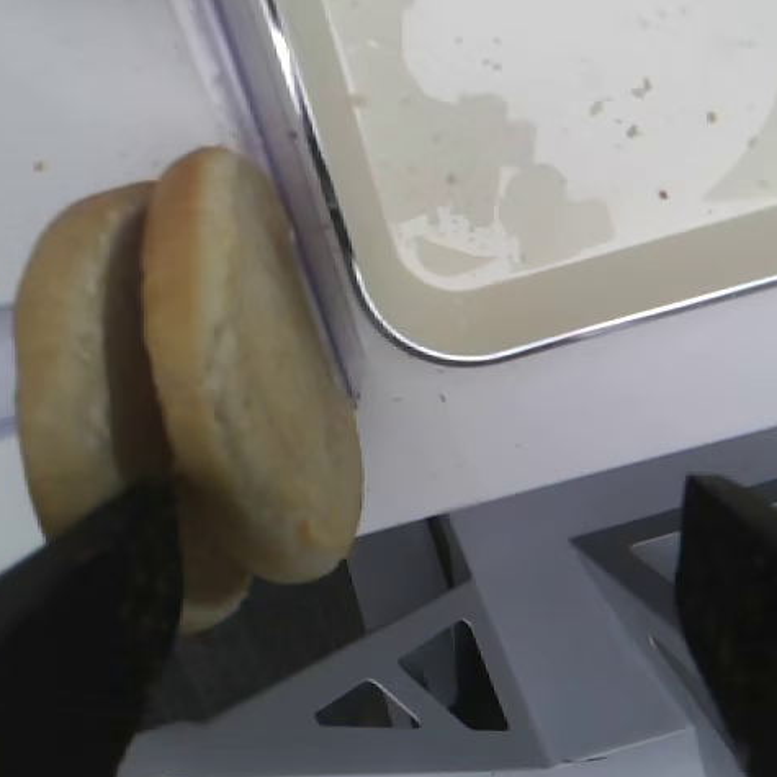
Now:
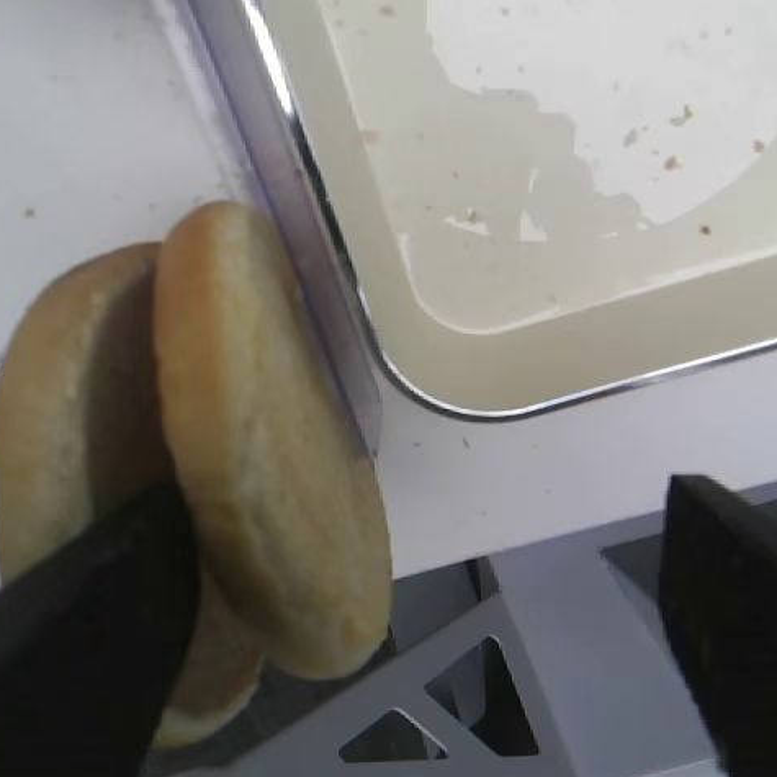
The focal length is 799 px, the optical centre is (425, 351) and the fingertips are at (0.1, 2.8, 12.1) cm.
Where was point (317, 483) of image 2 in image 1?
[289, 406]
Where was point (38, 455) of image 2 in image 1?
[61, 340]
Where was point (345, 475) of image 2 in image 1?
[320, 410]
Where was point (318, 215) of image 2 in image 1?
[311, 168]
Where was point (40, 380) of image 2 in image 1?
[63, 276]
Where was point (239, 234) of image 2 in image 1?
[226, 173]
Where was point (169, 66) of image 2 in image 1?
[173, 31]
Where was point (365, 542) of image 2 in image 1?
[335, 472]
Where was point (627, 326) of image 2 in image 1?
[592, 282]
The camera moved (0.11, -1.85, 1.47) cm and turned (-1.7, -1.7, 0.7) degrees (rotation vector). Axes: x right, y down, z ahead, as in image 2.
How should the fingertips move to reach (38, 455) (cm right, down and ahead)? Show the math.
Same point in image 1: (61, 340)
Lens distortion: small
Without the rotation = (61, 340) rotated by (1.7, 1.7, -0.7) degrees = (89, 321)
Disparity in y = 321 - 455 = -134 px
Pixels from centre = 321 - 351 = -30 px
Depth = (focal length * move down - pixels from centre * move ahead) / disparity = (799 * (-1.85) - (-30) * 1.47) / (-134) = (-1478.15 - (-44.1)) / (-134) = -1434.05 / (-134) = 10.7 cm
Right of the camera = (x - centre x) * depth / focal length = (38 - 425) * 10.7 / 799 = -5.2 cm
Down from the camera = (y - centre y) * depth / focal length = (455 - 351) * 10.7 / 799 = 1.4 cm
From the fingertips = (right, down, depth) - fingertips = (-5.2, 1.4, 10.7) - (0.1, 2.8, 12.1) = (-5.3, -1.4, -1.4) cm
Would the fingertips close on that exact spot? no
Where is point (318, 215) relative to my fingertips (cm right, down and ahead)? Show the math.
Same point in image 1: (311, 168)
Lens distortion: small
Without the rotation = (311, 168) rotated by (1.7, 1.7, -0.7) degrees = (332, 145)
Disparity in y = 145 - 215 = -70 px
Pixels from centre = 145 - 351 = -206 px
Depth = (focal length * move down - pixels from centre * move ahead) / disparity = (799 * (-1.85) - (-206) * 1.47) / (-70) = (-1478.15 - (-302.82)) / (-70) = -1175.33 / (-70) = 16.8 cm
Right of the camera = (x - centre x) * depth / focal length = (318 - 425) * 16.8 / 799 = -2.2 cm
Down from the camera = (y - centre y) * depth / focal length = (215 - 351) * 16.8 / 799 = -2.9 cm
From the fingertips = (right, down, depth) - fingertips = (-2.2, -2.9, 16.8) - (0.1, 2.8, 12.1) = (-2.3, -5.7, 4.7) cm
Would the fingertips close on that exact spot? no
